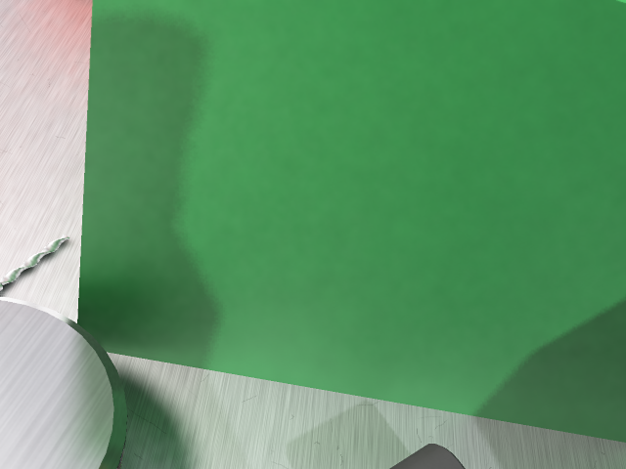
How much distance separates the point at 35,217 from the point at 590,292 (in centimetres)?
20.8

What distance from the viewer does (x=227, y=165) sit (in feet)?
0.602

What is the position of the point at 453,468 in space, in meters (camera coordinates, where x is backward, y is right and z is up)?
(-0.221, 0.044, -0.073)

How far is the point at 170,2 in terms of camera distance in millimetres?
150

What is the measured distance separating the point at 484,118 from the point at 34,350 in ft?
0.467

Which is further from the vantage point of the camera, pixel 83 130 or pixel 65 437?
pixel 83 130

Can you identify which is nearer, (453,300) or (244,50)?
(244,50)

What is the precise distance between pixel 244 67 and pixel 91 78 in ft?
0.119

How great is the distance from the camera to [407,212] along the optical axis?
19.4 centimetres

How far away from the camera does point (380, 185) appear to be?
18.7 centimetres

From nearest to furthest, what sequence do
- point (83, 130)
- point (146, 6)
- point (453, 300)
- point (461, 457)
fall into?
point (146, 6), point (453, 300), point (461, 457), point (83, 130)

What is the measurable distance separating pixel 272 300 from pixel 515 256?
76 millimetres

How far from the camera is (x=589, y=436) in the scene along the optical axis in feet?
0.932

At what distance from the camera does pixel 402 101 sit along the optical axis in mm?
166

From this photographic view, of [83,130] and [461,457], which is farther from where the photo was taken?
[83,130]

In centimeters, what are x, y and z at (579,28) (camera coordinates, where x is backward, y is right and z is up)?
(-15.1, 5.7, 4.4)

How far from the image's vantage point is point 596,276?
0.211 metres

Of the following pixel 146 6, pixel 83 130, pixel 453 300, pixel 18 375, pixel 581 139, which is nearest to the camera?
pixel 146 6

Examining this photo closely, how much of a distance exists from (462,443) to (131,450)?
0.398 ft

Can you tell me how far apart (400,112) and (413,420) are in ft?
0.461

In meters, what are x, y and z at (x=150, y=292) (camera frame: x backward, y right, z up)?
(-0.225, -0.052, -0.019)

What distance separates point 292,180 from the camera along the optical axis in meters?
0.186

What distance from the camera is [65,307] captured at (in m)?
0.258
